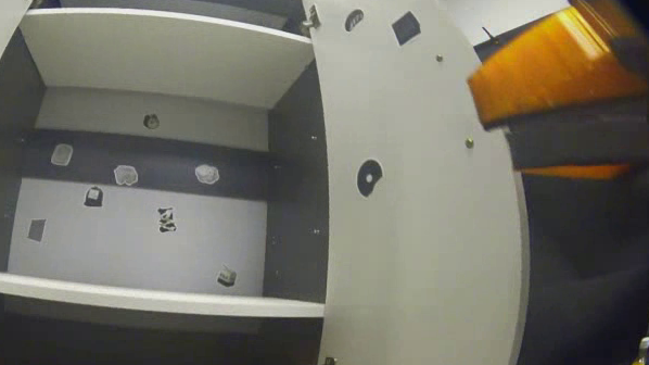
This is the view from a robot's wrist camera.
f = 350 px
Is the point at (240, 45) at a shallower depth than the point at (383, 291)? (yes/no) No.
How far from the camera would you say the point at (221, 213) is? 61.8 cm.
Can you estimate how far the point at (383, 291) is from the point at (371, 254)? 4.6 cm.
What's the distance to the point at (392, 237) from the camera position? 32.6 cm.
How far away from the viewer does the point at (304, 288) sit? 47.7 cm.
